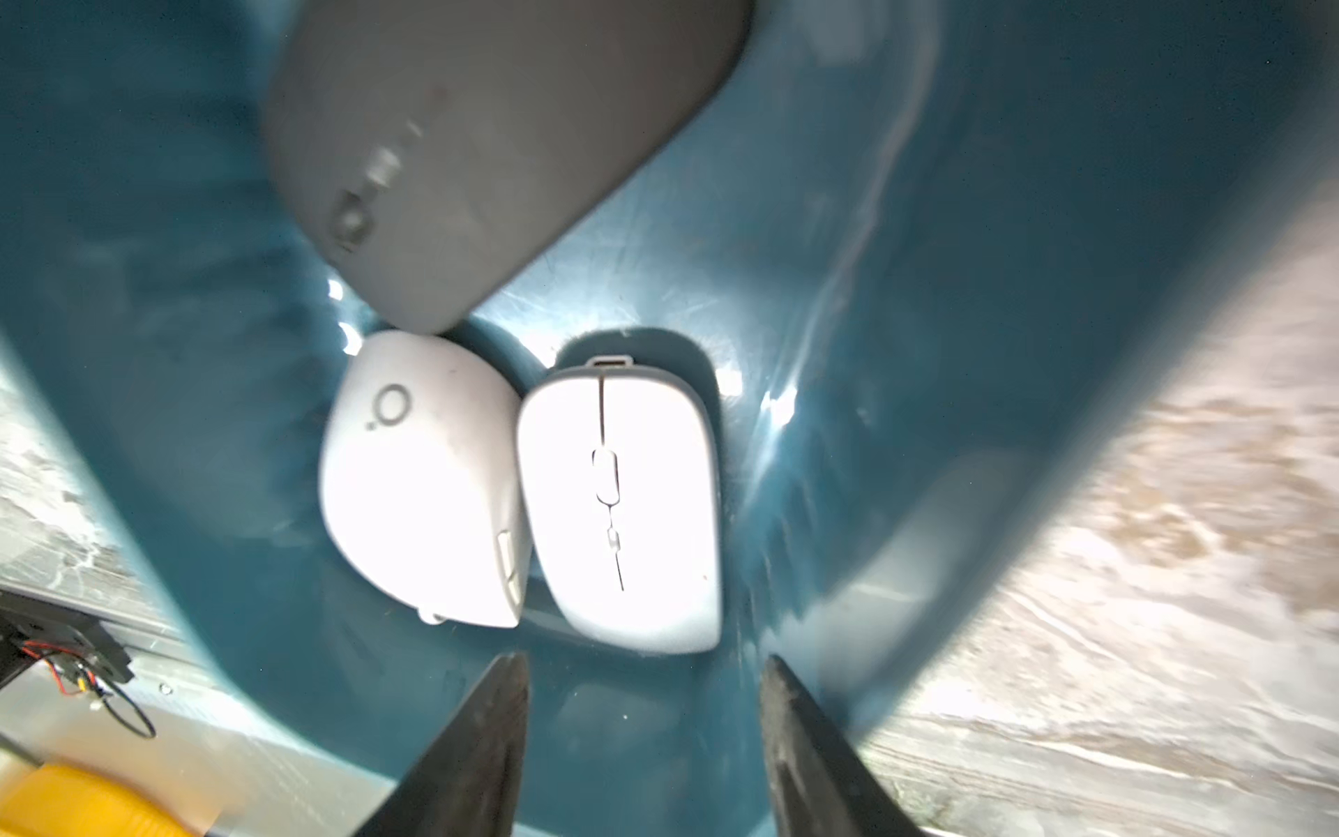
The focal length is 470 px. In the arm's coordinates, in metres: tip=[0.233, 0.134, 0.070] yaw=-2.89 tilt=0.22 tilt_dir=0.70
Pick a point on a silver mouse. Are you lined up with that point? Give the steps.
Silver mouse: at (623, 501)
Going straight down, the gripper lands at: (675, 524)
Gap right in the image ≈ -0.014 m
Gap up in the image ≈ 0.007 m
Image right, in the arm's axes = (cos(yaw), sin(yaw)) = (cos(-2.89), sin(-2.89)) = (-0.969, -0.249)
Image up, in the arm's axes = (-sin(yaw), cos(yaw)) = (0.249, -0.969)
Move = gap right · image right + gap up · image up = -0.014 · (-0.969, -0.249) + 0.007 · (0.249, -0.969) = (0.015, -0.003) m
Goal = tip + move = (0.233, 0.134) + (0.015, -0.003) = (0.248, 0.131) m
Distance to move = √(0.015² + (-0.003)²) = 0.015 m
Lined up (within 0.02 m)? 0.015 < 0.02, so yes
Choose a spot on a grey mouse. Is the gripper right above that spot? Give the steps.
Grey mouse: at (489, 133)
Going straight down, the gripper lands at: (675, 524)
Gap right in the image ≈ -0.038 m
Gap up in the image ≈ 0.088 m
Image right, in the arm's axes = (cos(yaw), sin(yaw)) = (cos(-2.89), sin(-2.89)) = (-0.969, -0.249)
Image up, in the arm's axes = (-sin(yaw), cos(yaw)) = (0.249, -0.969)
Move = gap right · image right + gap up · image up = -0.038 · (-0.969, -0.249) + 0.088 · (0.249, -0.969) = (0.059, -0.076) m
Goal = tip + move = (0.233, 0.134) + (0.059, -0.076) = (0.292, 0.058) m
Distance to move = √(0.059² + (-0.076)²) = 0.096 m
Lined up (within 0.02 m)? 0.096 ≥ 0.02, so no
